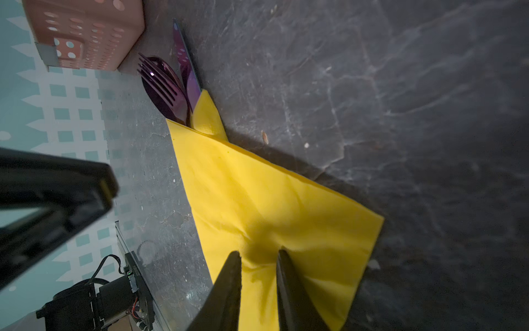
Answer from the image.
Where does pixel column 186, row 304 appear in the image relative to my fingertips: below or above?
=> below
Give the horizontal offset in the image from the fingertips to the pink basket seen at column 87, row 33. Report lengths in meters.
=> left by 0.175 meters
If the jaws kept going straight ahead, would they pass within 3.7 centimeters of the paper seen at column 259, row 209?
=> yep
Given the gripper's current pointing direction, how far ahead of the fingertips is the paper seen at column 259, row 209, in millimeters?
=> approx. 12 millimeters
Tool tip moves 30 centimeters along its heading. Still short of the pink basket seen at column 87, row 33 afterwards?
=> nope
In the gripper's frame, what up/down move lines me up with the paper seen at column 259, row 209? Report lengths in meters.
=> up by 0.023 meters
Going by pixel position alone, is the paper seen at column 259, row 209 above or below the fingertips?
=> above
